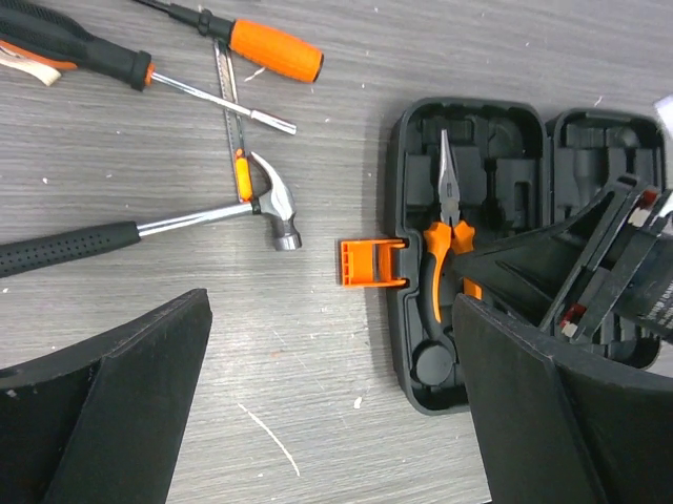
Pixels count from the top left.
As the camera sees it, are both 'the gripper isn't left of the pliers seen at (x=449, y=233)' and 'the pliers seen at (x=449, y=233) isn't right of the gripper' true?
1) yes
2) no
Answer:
2) no
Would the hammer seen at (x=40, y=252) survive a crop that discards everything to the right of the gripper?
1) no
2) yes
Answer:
2) yes
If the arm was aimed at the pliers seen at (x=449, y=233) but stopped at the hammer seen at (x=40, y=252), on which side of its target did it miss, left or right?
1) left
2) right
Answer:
1) left
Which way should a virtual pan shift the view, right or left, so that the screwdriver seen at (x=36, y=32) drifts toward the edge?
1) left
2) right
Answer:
2) right
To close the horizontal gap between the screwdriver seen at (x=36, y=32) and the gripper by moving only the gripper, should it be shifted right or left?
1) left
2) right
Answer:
1) left
